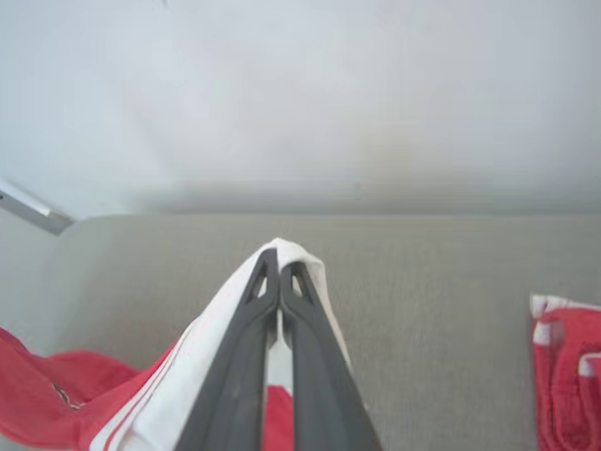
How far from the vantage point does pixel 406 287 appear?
0.967 feet

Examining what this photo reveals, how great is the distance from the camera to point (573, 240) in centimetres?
27.6

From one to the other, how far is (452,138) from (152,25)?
1.274 feet

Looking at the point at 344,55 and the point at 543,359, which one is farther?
the point at 344,55

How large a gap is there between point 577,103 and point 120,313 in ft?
1.88

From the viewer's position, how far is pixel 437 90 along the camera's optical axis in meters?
0.34

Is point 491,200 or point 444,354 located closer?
point 444,354

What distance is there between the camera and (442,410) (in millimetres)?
239

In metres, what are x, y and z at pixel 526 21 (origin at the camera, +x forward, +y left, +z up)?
(0.259, -0.194, 0.176)

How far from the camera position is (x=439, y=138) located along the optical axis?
39.8 cm

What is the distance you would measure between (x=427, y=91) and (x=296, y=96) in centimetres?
15.5

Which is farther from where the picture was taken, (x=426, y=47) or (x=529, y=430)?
(x=426, y=47)

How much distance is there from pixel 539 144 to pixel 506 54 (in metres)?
0.13

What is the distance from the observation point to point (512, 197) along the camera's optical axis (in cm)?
44.1

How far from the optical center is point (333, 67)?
1.146 ft

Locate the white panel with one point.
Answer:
(186, 375)

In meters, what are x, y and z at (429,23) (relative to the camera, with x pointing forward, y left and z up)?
(0.284, -0.120, 0.188)

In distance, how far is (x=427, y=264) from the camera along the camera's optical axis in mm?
302
